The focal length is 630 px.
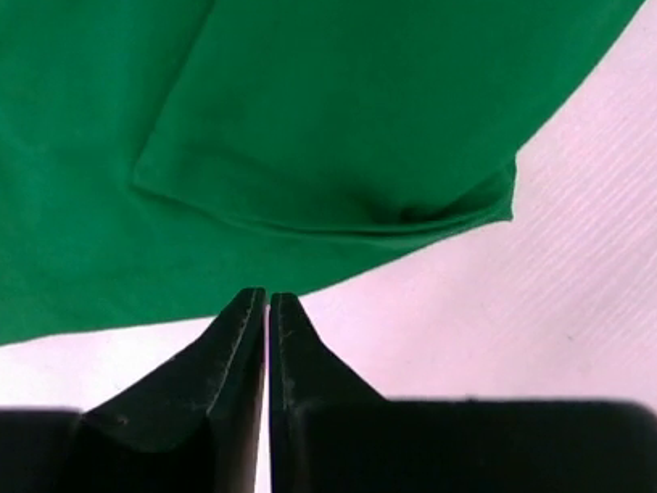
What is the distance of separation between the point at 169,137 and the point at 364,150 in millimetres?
70

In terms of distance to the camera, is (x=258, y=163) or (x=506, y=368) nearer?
(x=258, y=163)

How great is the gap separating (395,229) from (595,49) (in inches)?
3.60

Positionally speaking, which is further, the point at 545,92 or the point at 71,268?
the point at 71,268

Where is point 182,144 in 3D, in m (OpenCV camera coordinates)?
(-0.052, -0.037, 0.222)

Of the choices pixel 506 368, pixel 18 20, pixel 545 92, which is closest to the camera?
pixel 18 20

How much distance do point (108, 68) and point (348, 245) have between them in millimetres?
108

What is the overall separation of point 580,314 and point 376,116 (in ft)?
0.399

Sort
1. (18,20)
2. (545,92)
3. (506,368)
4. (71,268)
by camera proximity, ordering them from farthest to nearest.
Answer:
(506,368) > (71,268) > (545,92) > (18,20)

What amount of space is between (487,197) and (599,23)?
6.9 centimetres

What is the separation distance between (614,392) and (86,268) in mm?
231

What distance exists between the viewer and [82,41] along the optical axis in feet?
0.673

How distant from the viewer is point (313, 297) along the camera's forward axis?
0.837ft

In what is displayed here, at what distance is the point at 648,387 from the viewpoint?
283mm

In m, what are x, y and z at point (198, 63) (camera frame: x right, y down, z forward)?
(-0.044, -0.062, 0.210)

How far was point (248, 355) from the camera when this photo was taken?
0.102 meters

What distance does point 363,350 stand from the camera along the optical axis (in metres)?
0.268

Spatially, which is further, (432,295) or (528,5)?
(432,295)

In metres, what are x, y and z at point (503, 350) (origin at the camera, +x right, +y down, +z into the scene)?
(0.073, 0.044, 0.271)

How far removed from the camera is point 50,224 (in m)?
0.235

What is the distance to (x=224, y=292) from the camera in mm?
253

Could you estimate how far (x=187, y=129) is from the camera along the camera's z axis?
22.0cm

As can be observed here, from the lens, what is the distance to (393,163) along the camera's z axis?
229mm
